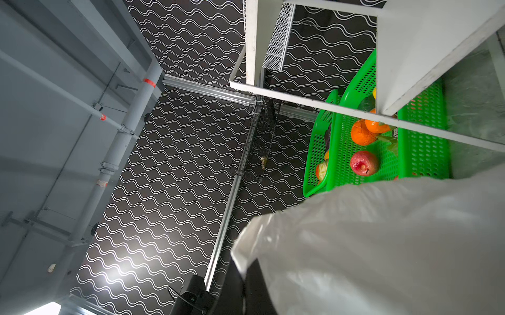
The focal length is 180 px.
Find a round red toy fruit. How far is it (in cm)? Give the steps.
Location: (363, 160)
Edges: (363, 176), (366, 151)
Apparent span = √((366 - 363)² + (176 - 151)²) = 25 px
Actual span ≈ 5.9 cm
Distance = focal length · actual span / apparent span = 180 · 5.9 / 25 = 42.5 cm
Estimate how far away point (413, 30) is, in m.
0.192
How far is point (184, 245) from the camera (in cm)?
75.2
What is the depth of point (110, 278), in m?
0.727
